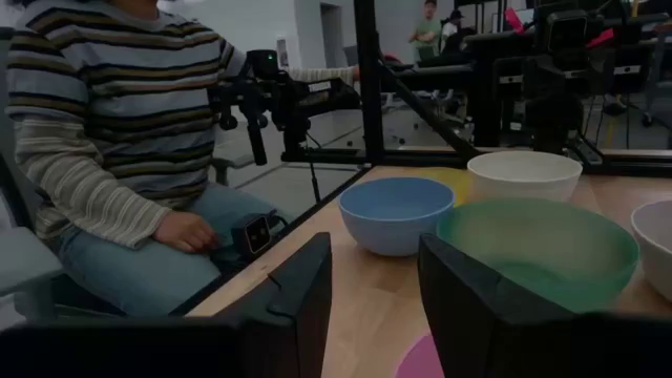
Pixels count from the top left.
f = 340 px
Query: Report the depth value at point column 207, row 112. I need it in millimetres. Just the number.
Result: 702
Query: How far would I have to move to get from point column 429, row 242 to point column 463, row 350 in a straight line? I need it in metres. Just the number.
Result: 0.030
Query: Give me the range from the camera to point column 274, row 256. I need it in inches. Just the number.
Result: 18.3
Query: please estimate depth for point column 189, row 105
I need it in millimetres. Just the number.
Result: 669
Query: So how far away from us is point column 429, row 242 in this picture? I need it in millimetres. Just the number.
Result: 95
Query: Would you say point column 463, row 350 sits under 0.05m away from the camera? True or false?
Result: False
